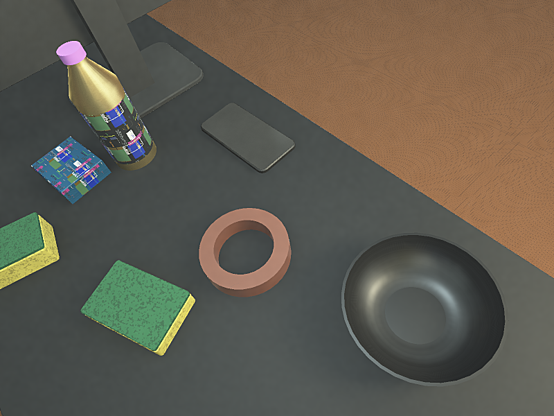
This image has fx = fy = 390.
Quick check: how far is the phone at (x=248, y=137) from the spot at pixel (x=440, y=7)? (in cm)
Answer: Measured in 3D, the distance from the phone at (x=248, y=137) to the spot at pixel (x=440, y=7) is 224.8 cm.
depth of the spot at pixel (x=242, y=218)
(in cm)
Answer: The distance between the lens and the spot at pixel (x=242, y=218) is 50.8 cm.
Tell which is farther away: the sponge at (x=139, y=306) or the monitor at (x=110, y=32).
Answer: Of the sponge at (x=139, y=306) and the monitor at (x=110, y=32), the one sitting further away is the monitor.
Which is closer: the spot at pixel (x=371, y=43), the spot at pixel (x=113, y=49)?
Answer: Checking the spot at pixel (x=371, y=43) against the spot at pixel (x=113, y=49), the one with less depth is the spot at pixel (x=113, y=49).
